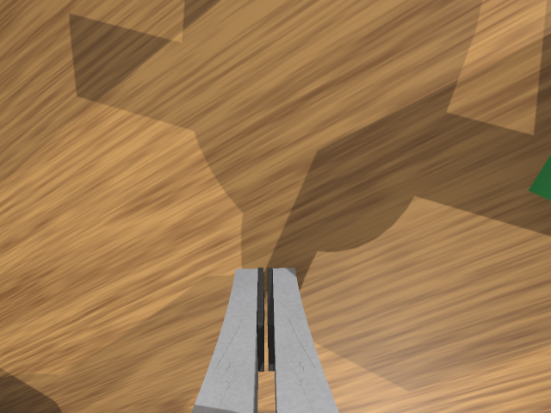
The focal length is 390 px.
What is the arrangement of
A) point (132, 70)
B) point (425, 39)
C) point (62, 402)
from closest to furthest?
point (425, 39)
point (132, 70)
point (62, 402)

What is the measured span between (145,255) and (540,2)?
13.0cm

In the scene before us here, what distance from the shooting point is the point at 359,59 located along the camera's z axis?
0.102 meters

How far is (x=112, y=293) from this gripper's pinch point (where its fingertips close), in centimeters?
5.8

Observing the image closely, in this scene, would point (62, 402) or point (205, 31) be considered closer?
point (205, 31)

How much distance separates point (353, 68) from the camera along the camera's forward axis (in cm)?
10.3

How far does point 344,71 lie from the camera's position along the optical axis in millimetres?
104

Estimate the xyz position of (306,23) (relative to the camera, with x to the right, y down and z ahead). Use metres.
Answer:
(0.008, -0.049, 0.104)

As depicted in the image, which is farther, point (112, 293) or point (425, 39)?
point (112, 293)

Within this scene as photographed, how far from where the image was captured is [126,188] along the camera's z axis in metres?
0.127

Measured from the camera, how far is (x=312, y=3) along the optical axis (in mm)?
102

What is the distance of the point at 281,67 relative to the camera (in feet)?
0.353

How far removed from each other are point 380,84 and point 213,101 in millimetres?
47

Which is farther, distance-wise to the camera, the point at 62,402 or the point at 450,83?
the point at 62,402

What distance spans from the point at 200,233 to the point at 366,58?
7.1 centimetres

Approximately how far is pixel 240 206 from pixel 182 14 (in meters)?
0.058

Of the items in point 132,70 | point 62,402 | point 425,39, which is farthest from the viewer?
point 62,402

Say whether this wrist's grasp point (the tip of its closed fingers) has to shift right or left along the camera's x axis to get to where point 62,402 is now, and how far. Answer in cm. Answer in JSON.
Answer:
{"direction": "left", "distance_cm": 8.2}

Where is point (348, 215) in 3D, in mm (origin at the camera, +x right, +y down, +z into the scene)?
(21, 3, 112)

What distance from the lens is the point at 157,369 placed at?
14.0 centimetres

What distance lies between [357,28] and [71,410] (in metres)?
0.171

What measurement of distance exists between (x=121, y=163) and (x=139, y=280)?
0.040 metres

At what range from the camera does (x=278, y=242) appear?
0.388ft

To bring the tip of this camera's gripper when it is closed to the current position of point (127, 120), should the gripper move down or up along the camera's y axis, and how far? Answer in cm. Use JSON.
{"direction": "up", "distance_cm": 5.2}

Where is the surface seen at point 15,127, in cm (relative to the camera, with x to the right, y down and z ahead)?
(-8.9, -2.7, 13.3)

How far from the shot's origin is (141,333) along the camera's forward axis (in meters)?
0.138

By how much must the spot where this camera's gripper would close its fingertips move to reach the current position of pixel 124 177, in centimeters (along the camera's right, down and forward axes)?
(-4.6, -3.4, 0.9)
